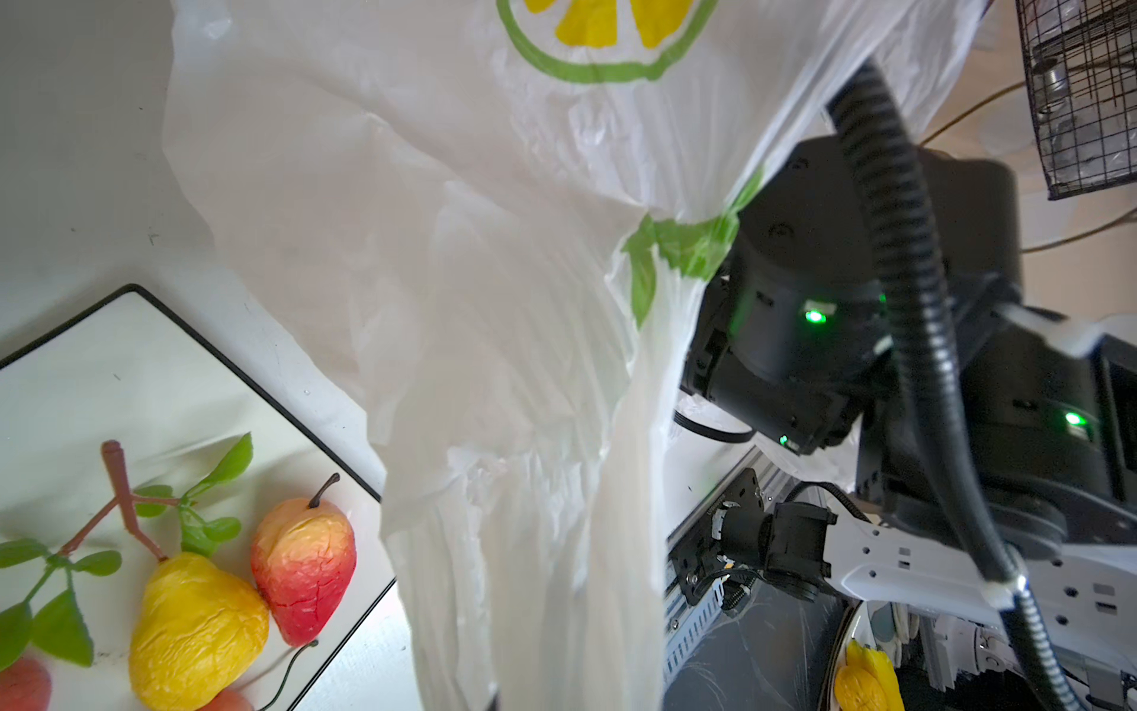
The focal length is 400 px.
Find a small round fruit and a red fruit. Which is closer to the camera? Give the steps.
Small round fruit: pixel (199, 638), depth: about 18.2 cm
Red fruit: pixel (305, 537), depth: about 20.7 cm
Comparison: 18.2 < 20.7
Closer: small round fruit
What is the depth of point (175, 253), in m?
0.226
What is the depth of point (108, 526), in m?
0.197
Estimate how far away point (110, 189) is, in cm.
21.2
